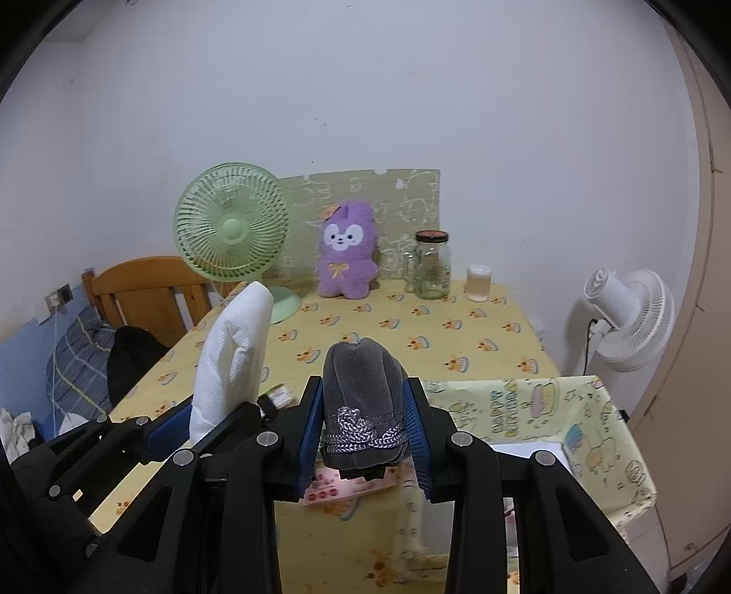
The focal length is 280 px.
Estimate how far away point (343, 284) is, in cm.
62.7
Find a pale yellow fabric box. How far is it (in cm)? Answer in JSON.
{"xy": [548, 411], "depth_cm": 22.7}
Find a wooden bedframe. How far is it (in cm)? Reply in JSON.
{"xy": [146, 293], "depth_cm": 82.5}
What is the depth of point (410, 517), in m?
0.133
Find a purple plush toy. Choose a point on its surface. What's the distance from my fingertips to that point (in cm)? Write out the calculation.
Where the fingertips would meet: pixel (365, 392), depth ≈ 12.9 cm
Purple plush toy: pixel (347, 251), depth ≈ 60.8 cm
Forward = object depth − fingertip depth = 60.8 − 12.9 = 47.9 cm
Right of the fingertips ≈ -3.5 cm
Down from the fingertips ≈ -17.4 cm
Total distance = √(forward² + right² + down²) = √(47.9² + (-3.5)² + (-17.4)²) = 51.1 cm
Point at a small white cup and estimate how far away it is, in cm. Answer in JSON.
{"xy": [479, 283], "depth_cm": 58.0}
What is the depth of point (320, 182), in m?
0.637
